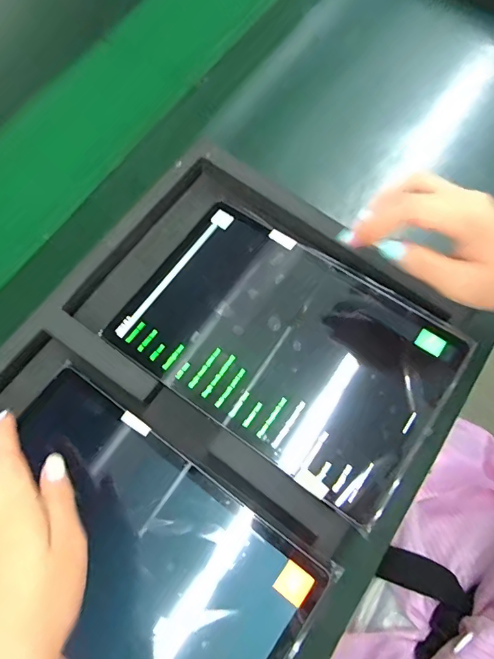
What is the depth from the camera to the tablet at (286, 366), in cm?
37.1
